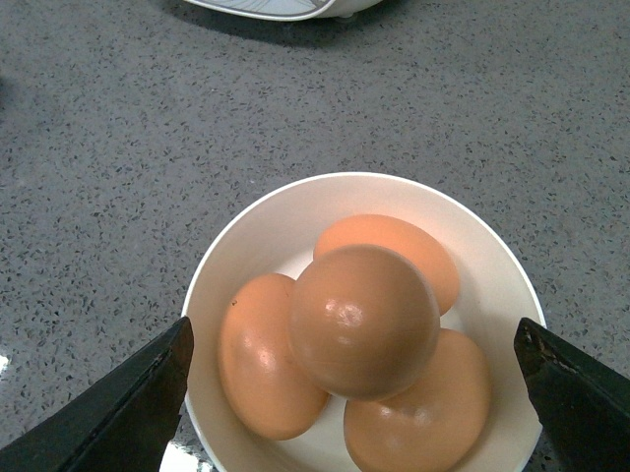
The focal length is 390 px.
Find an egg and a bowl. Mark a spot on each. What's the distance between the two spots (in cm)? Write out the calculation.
Egg: pixel (272, 395), depth ≈ 12.4 cm
Bowl: pixel (272, 236), depth ≈ 15.7 cm
Offset in the image plane ≈ 5.1 cm
Depth offset = 15.7 - 12.4 = 3.3 cm
Straight-line distance = √(offset in the image plane² + depth offset²) = √(5.1² + 3.3²) = 6.1 cm
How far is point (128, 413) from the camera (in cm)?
7.1
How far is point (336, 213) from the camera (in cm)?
16.1
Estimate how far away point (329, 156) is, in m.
0.22
